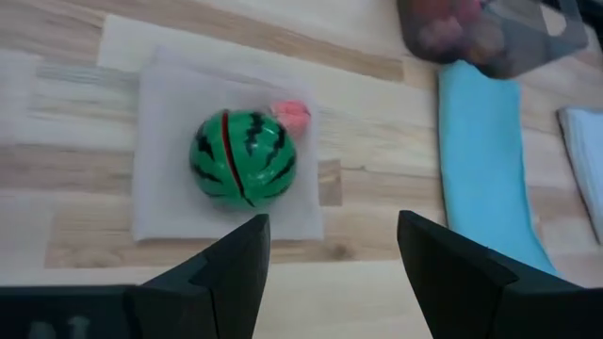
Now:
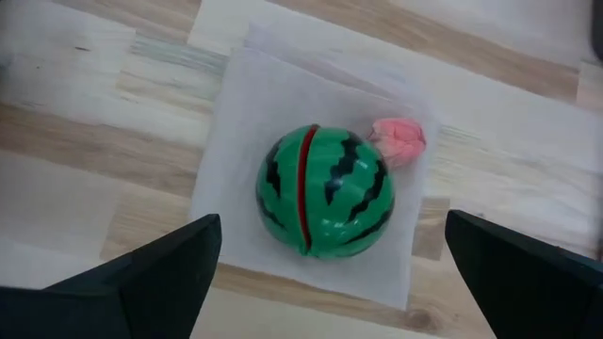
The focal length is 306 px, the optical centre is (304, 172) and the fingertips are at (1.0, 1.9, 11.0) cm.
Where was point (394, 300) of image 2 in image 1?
[312, 232]
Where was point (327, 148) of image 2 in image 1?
[240, 122]
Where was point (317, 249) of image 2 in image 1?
[249, 193]
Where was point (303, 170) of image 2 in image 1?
[227, 137]
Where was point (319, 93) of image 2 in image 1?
[223, 91]
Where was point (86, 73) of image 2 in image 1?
out of view
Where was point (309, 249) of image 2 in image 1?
[243, 194]
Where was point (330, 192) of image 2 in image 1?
[249, 148]
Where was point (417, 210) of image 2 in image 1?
[316, 171]
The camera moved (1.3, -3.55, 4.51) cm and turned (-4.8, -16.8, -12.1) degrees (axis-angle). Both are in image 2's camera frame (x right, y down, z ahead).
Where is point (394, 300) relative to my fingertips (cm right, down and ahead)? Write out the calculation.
In image 1: (312, 232)
Lens distortion: small
Without the rotation = (312, 232) rotated by (4.8, 16.8, 12.1) degrees = (393, 218)
Shift in y = 218 - 300 = -82 px
Pixels from centre = 218 - 172 = 46 px
Depth = (focal length * move down - pixels from centre * move ahead) / shift = (306 * (-3.55) - 46 * 4.51) / (-82) = (-1086.3 - 207.46) / (-82) = -1293.76 / (-82) = 15.8 cm
Right of the camera = (x - centre x) * depth / focal length = (394 - 304) * 15.8 / 306 = 4.6 cm
Down from the camera = (y - centre y) * depth / focal length = (300 - 172) * 15.8 / 306 = 6.6 cm
Offset = (right, down, depth) - fingertips = (4.6, 6.6, 15.8) - (1.0, 1.9, 11.0) = (3.6, 4.7, 4.8) cm
Would closing now pinch that exact spot? no
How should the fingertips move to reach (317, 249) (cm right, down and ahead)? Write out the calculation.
In image 1: (249, 193)
Lens distortion: small
Without the rotation = (249, 193) rotated by (4.8, 16.8, 12.1) degrees = (338, 165)
Shift in y = 165 - 249 = -84 px
Pixels from centre = 165 - 172 = -7 px
Depth = (focal length * move down - pixels from centre * move ahead) / shift = (306 * (-3.55) - (-7) * 4.51) / (-84) = (-1086.3 - (-31.57)) / (-84) = -1054.73 / (-84) = 12.6 cm
Right of the camera = (x - centre x) * depth / focal length = (317 - 304) * 12.6 / 306 = 0.5 cm
Down from the camera = (y - centre y) * depth / focal length = (249 - 172) * 12.6 / 306 = 3.2 cm
Offset = (right, down, depth) - fingertips = (0.5, 3.2, 12.6) - (1.0, 1.9, 11.0) = (-0.5, 1.3, 1.6) cm
Would closing now pinch that exact spot? maybe
